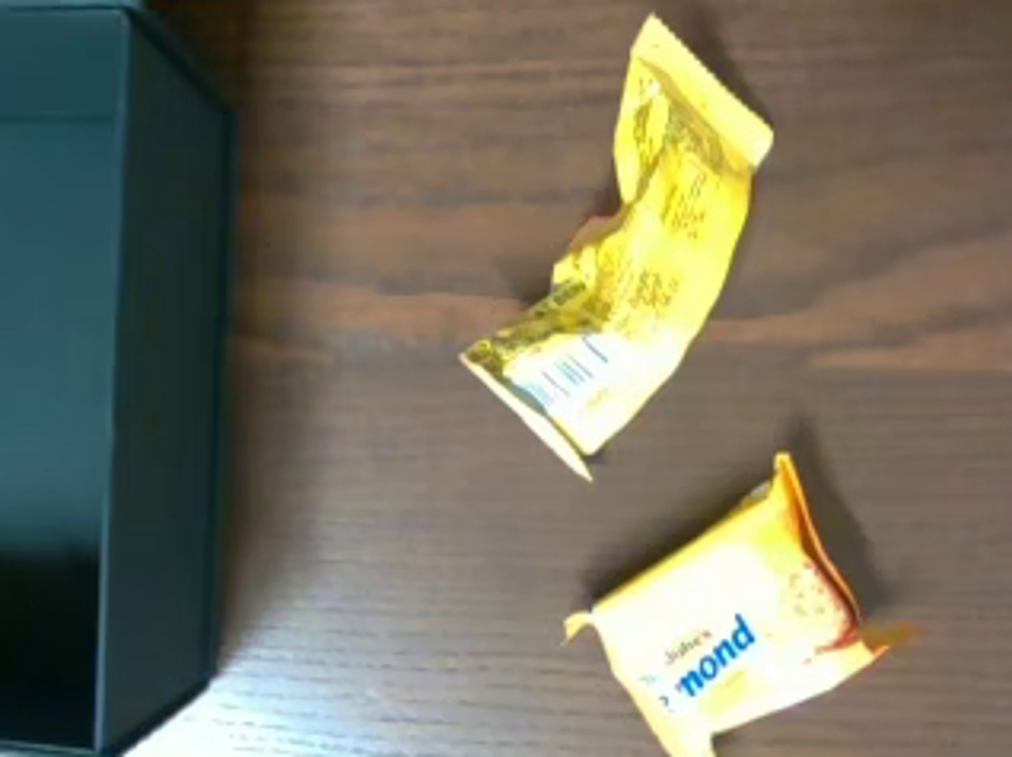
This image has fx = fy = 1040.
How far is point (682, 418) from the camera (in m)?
0.298
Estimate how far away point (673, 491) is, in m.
0.299
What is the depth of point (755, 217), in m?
0.293
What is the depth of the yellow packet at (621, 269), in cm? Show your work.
Real span: about 10.5 cm
Edge pixels: (534, 427), (722, 88)
Span in the image = sqrt((722 - 534)^2 + (427 - 88)^2) = 388 px
Depth = focal length * real span / span in the image = 1040 * 10.5 / 388 = 28.1 cm
